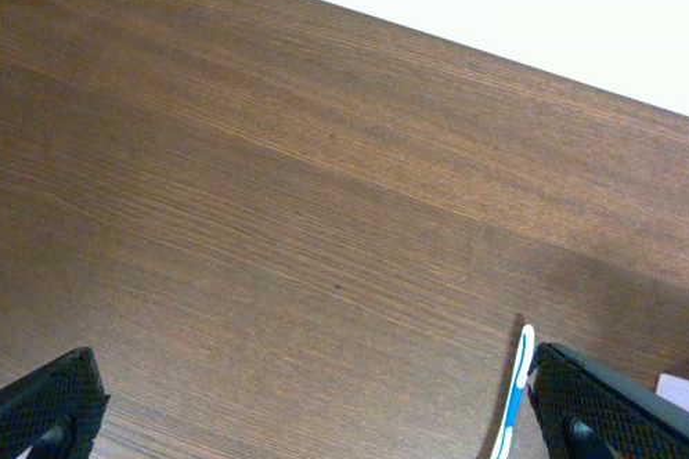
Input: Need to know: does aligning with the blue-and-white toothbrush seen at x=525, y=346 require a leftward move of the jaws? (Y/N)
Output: N
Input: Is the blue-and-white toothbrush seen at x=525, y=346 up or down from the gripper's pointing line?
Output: down
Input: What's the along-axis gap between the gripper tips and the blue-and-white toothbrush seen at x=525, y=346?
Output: about 20.8 centimetres
